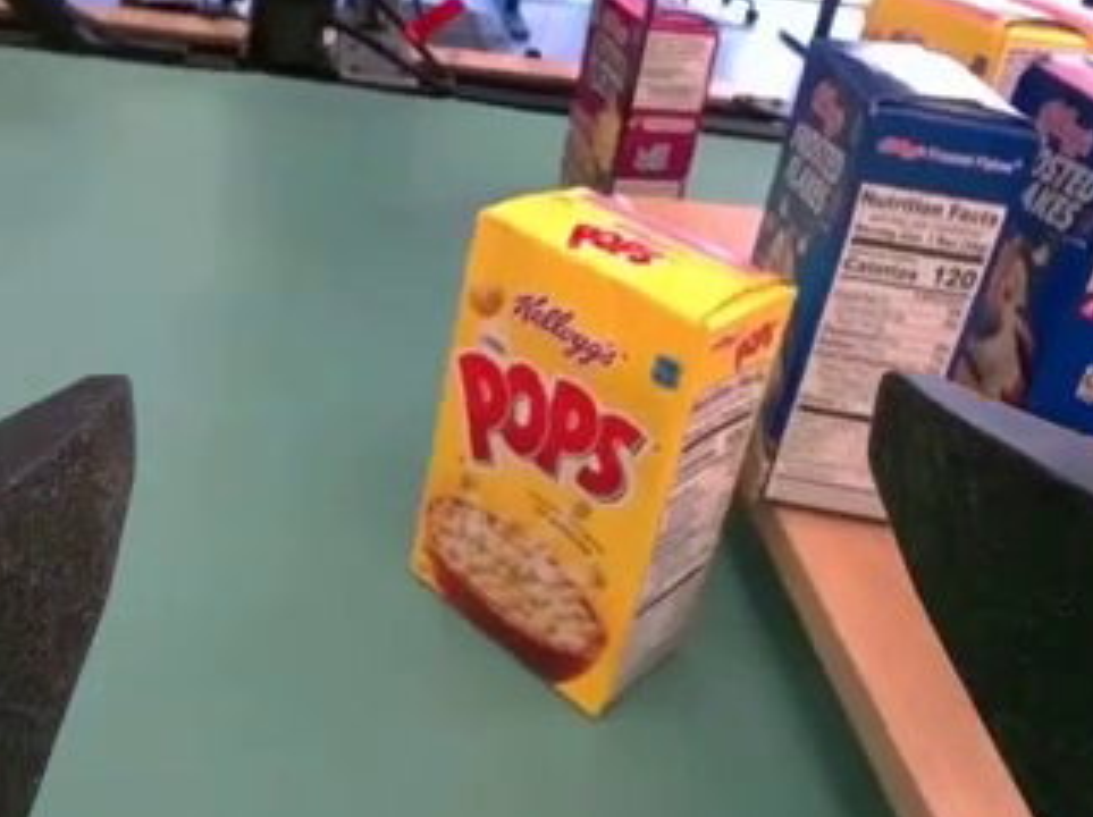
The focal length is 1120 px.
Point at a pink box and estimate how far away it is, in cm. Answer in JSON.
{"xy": [648, 69], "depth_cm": 54.8}
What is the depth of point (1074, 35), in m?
0.40
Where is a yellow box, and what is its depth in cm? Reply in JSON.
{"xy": [618, 321], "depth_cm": 27.0}
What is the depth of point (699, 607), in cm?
35.4
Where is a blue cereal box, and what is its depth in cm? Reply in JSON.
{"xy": [914, 148], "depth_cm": 27.6}
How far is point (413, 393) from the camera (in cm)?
43.8
